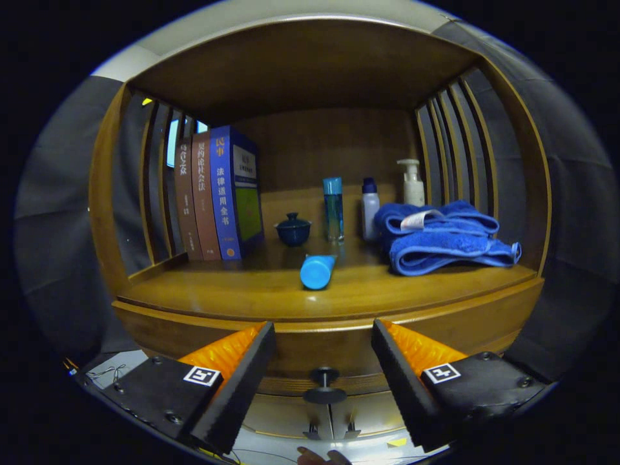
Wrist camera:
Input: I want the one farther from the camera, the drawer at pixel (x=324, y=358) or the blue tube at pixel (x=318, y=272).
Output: The blue tube, I'd say.
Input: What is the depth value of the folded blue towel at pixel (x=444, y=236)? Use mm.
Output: The folded blue towel at pixel (x=444, y=236) sits about 202 mm away.
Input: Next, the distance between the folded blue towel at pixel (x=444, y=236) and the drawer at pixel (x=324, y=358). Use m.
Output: roughly 0.189 m
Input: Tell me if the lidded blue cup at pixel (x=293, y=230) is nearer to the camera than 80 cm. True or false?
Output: True.
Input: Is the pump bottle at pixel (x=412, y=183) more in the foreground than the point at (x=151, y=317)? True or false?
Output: False.
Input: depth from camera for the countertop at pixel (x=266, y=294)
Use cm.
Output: I'd say 21.0 cm.
